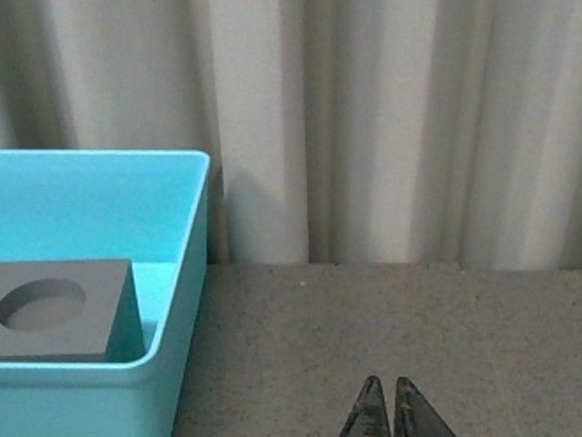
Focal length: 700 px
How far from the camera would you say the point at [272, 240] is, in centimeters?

58.3

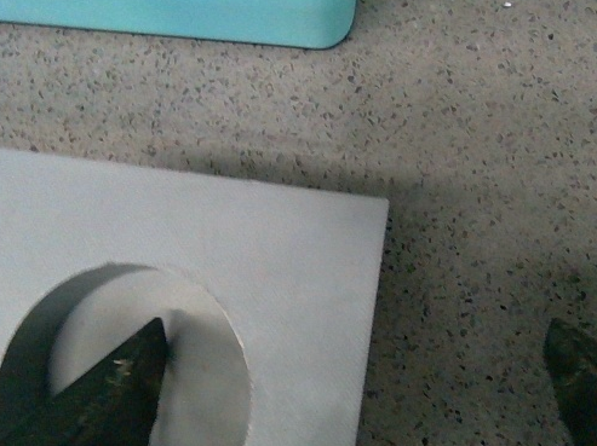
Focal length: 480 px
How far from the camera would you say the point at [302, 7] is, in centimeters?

14.9

